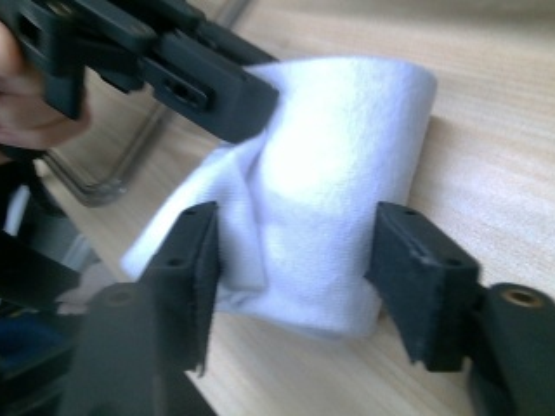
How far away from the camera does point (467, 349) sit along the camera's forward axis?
0.235 ft

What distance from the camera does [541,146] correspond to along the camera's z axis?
117mm

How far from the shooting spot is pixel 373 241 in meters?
0.095

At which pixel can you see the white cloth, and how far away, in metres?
(339, 156), 0.113 metres

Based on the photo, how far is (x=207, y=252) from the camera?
0.266ft

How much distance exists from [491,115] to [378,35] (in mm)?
62

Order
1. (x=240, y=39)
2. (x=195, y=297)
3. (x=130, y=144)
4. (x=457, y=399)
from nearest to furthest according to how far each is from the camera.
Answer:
(x=195, y=297) → (x=457, y=399) → (x=240, y=39) → (x=130, y=144)

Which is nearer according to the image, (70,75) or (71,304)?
(70,75)

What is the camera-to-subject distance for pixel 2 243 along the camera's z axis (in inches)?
16.06

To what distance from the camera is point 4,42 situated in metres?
0.113

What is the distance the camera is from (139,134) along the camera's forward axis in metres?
0.223

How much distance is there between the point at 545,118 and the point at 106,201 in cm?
21.1

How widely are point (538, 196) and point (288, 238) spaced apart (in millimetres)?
75

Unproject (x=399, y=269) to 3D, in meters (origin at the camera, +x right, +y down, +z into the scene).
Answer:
(0.026, 0.013, 0.081)

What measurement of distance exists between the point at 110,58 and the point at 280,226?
0.073 m

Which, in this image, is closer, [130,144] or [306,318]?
[306,318]

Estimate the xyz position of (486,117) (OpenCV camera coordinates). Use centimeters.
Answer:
(7.0, -3.1, 12.9)

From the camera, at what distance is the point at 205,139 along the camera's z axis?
7.71 inches
